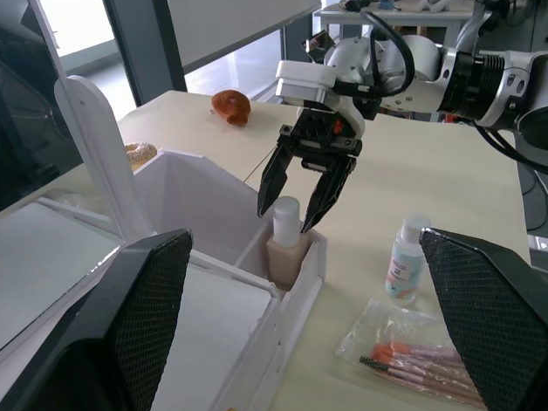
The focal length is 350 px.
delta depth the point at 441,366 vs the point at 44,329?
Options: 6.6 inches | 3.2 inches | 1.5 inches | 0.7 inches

3.2 inches

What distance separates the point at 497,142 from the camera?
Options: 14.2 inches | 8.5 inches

14.2 inches

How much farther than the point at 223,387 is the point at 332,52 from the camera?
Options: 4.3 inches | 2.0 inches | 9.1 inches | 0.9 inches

4.3 inches

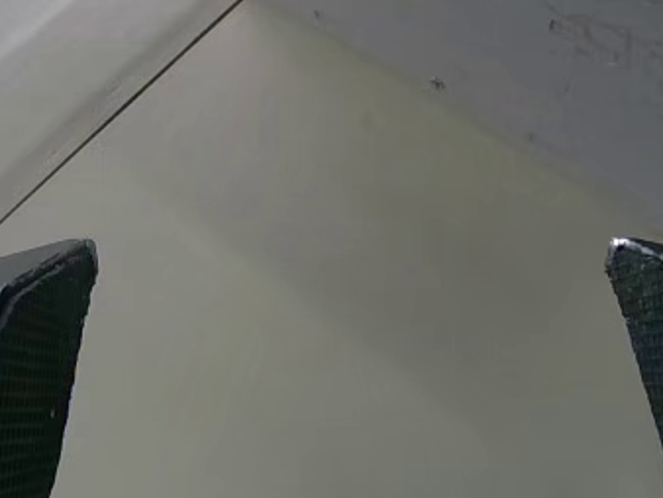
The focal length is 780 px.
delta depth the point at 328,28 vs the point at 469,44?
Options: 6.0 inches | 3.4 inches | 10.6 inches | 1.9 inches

1.9 inches

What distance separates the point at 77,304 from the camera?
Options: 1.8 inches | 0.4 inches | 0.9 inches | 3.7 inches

3.7 inches

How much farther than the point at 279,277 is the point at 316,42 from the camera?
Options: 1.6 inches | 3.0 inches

1.6 inches

